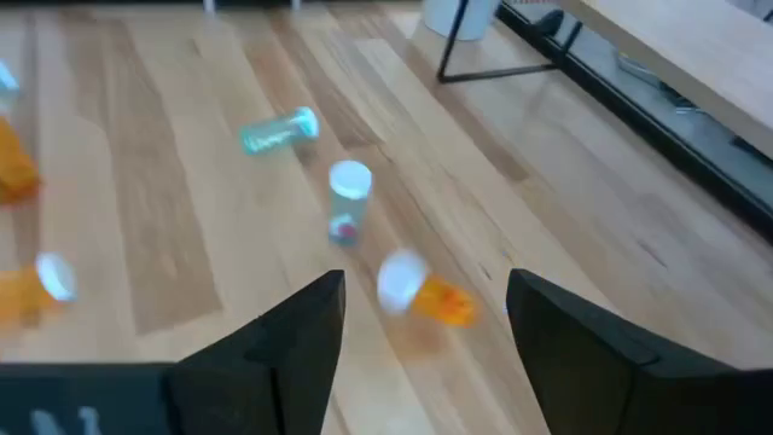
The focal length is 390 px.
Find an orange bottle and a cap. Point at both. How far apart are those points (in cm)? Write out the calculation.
Orange bottle: pixel (39, 285), depth ≈ 21.5 cm
Cap: pixel (350, 173), depth ≈ 25.0 cm
Offset in the image plane ≈ 18.3 cm
Depth offset = 25.0 − 21.5 = 3.5 cm
Straight-line distance = √(offset in the image plane² + depth offset²) = √(18.3² + 3.5²) = 18.6 cm
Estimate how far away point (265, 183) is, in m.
0.31
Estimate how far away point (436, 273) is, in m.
0.29
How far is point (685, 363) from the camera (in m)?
0.06
